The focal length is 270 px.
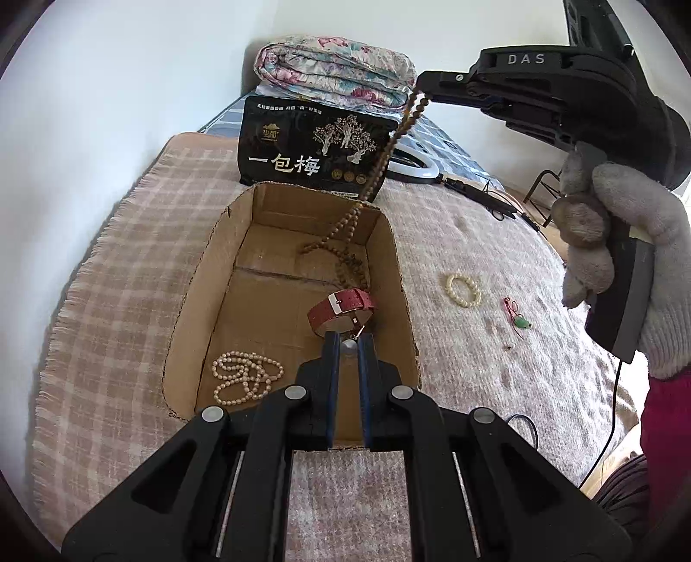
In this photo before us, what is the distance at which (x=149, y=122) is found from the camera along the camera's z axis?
327 mm

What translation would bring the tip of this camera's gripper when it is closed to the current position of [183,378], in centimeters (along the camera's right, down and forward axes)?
(-11.8, 4.2, 2.6)

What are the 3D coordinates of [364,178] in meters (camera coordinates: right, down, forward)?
(0.028, -0.150, 0.406)

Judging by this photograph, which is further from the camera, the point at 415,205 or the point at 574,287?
the point at 415,205

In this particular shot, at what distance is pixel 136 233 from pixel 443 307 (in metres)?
0.411

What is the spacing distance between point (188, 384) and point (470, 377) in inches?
10.89

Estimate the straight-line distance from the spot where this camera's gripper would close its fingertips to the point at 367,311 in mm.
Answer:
93

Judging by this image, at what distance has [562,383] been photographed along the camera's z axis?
0.275 m

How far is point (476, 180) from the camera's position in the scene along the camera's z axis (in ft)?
2.505

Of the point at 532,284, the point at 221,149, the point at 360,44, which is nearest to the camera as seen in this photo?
the point at 532,284

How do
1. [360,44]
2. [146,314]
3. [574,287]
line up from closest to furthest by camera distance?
[574,287]
[146,314]
[360,44]

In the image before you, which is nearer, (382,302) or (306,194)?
(382,302)

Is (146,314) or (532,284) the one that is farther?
(532,284)

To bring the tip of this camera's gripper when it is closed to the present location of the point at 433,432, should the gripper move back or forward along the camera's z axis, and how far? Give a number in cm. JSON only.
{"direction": "back", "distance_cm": 7.4}

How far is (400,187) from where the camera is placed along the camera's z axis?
52.1cm

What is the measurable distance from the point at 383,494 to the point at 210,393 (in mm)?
167

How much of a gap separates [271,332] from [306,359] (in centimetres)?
4.2

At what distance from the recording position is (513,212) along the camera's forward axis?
586 mm

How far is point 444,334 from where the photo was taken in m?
0.291

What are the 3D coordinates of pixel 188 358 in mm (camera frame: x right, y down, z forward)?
(-119, 64, 168)

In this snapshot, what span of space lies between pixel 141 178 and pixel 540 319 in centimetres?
73.8

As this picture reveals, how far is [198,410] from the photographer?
0.167 m

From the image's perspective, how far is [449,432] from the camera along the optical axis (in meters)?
0.062

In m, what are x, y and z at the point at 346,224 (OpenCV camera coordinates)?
(0.000, -0.060, 0.327)

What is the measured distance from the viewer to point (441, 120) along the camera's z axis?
1.520 meters

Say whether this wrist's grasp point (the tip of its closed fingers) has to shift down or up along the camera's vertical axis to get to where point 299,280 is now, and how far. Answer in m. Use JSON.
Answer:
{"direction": "up", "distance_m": 0.027}

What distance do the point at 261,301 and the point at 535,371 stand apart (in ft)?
1.194
